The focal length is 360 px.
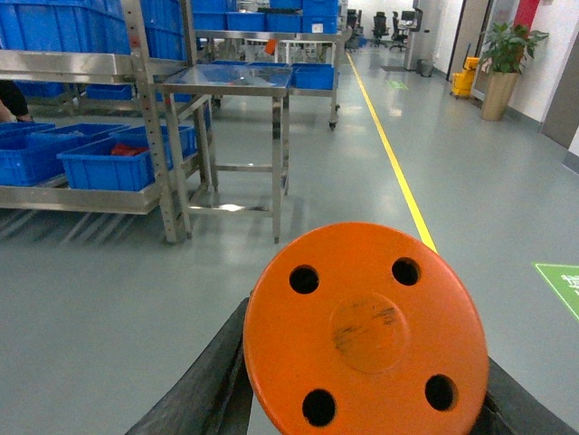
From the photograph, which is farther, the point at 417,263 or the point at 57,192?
the point at 57,192

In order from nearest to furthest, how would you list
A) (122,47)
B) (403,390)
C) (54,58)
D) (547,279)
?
(403,390)
(54,58)
(122,47)
(547,279)

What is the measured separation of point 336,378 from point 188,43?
2237mm

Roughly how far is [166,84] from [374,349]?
1.68m

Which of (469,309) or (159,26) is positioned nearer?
(469,309)

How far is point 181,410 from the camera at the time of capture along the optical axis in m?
0.06

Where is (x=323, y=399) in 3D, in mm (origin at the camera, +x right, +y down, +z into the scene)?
(5, 31, 65)

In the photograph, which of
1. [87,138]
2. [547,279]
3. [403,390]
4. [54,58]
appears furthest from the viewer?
[87,138]

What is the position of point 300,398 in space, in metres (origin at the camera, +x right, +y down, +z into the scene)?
(0.001, 0.030, 0.064)

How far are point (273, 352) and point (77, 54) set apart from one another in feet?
5.19

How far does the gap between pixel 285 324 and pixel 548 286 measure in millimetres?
1999

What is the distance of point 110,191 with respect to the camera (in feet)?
5.21

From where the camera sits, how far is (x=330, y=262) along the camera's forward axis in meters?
0.07

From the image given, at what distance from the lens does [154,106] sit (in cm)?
152.1

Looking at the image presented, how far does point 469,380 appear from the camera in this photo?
0.209 feet

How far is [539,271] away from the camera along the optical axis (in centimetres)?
177.3

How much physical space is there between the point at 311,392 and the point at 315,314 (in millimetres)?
13

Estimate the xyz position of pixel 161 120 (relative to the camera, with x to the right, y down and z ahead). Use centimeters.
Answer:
(-84.8, -66.0, 228.5)

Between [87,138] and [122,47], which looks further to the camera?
[87,138]

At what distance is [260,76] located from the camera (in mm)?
1763

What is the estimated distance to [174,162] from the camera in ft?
5.63

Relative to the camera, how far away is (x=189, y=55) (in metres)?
2.00

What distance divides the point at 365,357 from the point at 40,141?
7.937 feet
